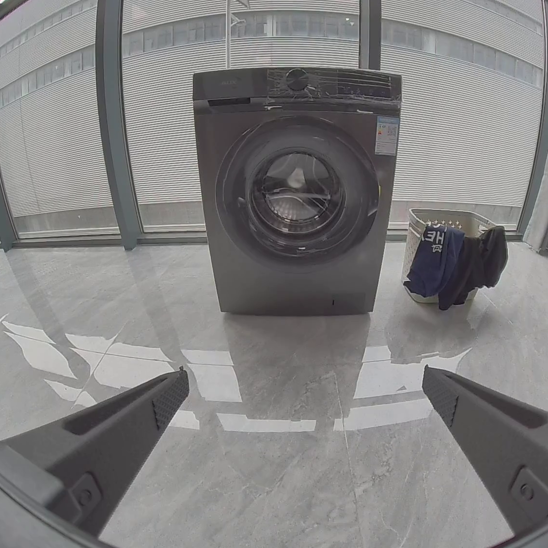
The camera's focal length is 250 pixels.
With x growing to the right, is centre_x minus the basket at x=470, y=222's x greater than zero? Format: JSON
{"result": "no"}
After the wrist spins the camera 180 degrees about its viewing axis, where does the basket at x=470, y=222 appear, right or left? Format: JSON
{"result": "left"}
